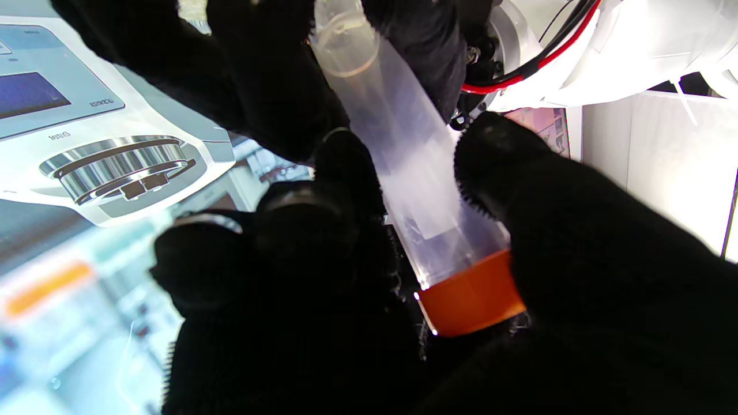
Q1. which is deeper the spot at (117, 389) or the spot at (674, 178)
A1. It would be the spot at (674, 178).

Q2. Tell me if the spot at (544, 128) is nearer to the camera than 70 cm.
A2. No

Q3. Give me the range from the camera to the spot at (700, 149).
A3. About 237.9 cm from the camera.

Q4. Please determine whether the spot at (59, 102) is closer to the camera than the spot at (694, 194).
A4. Yes

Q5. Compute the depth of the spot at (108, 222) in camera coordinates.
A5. 59.5 cm from the camera.

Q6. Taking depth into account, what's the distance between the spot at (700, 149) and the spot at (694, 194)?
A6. About 34.8 cm, straight-line.

